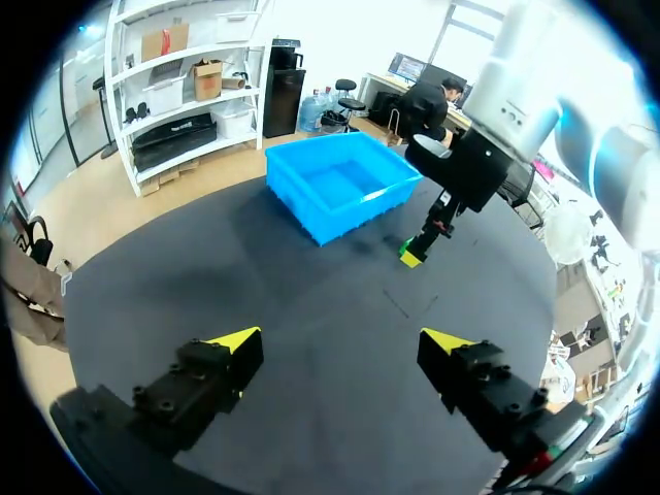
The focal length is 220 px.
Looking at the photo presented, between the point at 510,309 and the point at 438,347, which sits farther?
the point at 510,309

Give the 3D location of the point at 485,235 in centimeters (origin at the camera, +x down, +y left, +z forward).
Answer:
(-4.0, -34.7, 43.4)

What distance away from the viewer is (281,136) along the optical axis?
70.75 inches

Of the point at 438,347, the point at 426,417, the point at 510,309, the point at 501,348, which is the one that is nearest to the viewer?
the point at 438,347

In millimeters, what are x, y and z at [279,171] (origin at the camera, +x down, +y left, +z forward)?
(-114, 85, 285)

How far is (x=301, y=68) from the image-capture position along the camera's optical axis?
4.535 feet

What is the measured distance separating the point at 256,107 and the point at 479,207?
1.771 m

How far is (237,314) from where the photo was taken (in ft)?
0.728

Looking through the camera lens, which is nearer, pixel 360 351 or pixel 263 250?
pixel 360 351

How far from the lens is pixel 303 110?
1.776 metres

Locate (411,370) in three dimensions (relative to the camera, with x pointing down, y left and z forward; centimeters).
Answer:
(14.4, -8.8, 22.6)

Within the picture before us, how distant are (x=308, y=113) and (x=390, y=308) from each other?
6.914ft

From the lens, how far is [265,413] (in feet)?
0.543

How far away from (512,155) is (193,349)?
0.875 feet

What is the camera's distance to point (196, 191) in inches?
47.53

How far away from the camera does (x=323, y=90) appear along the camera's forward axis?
178.7 cm

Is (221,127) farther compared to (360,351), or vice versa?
(221,127)

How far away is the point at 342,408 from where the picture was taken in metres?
0.184

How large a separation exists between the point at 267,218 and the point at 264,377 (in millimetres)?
220

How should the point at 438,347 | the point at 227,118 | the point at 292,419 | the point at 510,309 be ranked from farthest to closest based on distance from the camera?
the point at 227,118 > the point at 510,309 > the point at 292,419 > the point at 438,347

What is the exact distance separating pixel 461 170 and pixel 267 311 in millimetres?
259

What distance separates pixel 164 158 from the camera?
3.515 feet

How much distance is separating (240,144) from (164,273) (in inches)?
70.60
